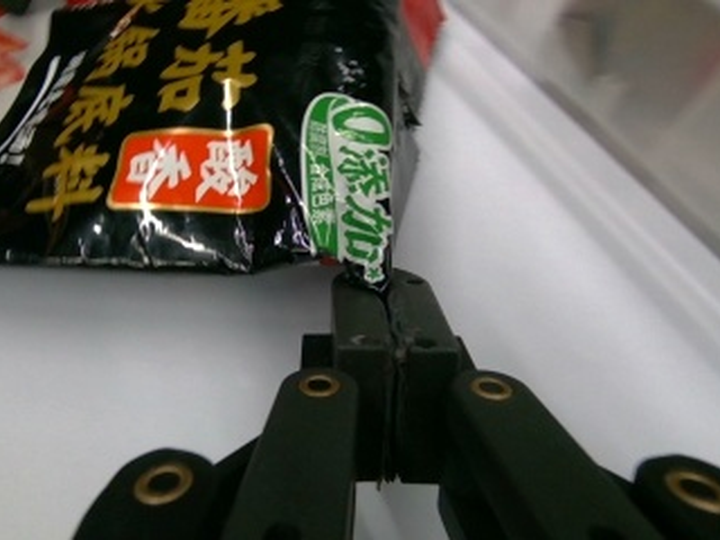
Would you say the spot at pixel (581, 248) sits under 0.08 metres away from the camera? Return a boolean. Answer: False
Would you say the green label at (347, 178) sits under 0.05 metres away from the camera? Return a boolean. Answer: False
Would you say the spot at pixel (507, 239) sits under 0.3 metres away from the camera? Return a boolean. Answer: True
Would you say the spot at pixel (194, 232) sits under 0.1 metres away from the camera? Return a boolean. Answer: True
